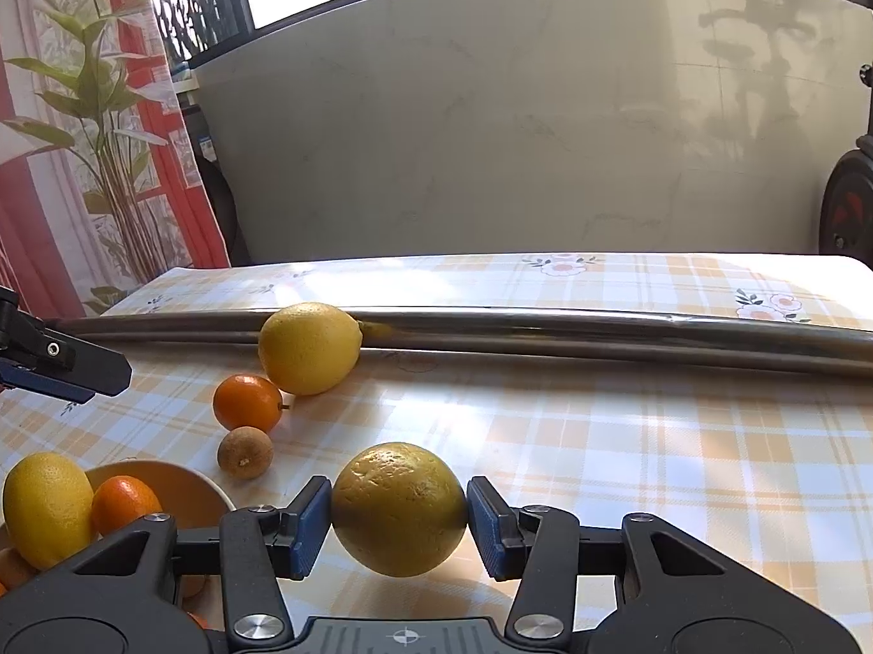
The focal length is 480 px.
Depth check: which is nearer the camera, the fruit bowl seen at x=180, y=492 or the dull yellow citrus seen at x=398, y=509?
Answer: The dull yellow citrus, by the look of it.
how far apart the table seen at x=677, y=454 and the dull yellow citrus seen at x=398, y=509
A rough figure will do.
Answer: Best guess: 14 cm.
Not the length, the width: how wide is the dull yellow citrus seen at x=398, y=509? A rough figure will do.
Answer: Looks like 4 cm.
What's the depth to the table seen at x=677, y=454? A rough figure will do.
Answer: Roughly 19 cm from the viewpoint.
